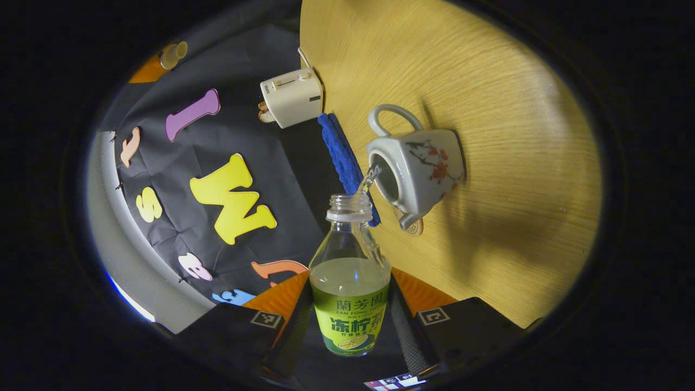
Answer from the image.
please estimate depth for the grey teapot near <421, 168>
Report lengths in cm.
9.0 centimetres from the camera.
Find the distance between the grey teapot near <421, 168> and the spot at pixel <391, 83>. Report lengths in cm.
Approximately 12.9 centimetres.
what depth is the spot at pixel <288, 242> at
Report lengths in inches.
It's about 25.7 inches away.
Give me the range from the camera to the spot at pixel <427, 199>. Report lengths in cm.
Roughly 9.8 centimetres.
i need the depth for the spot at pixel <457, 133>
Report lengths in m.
About 0.103 metres.
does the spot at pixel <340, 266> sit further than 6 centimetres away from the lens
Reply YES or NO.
YES
